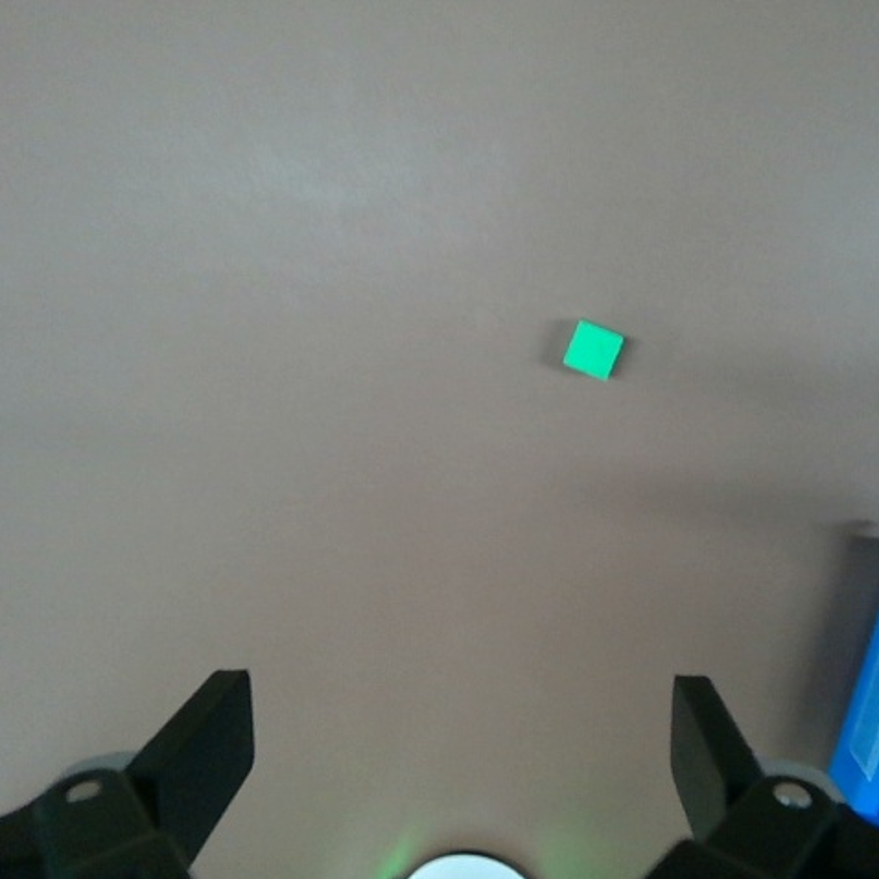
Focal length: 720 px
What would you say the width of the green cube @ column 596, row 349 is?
3.7 centimetres

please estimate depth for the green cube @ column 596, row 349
55.2 centimetres

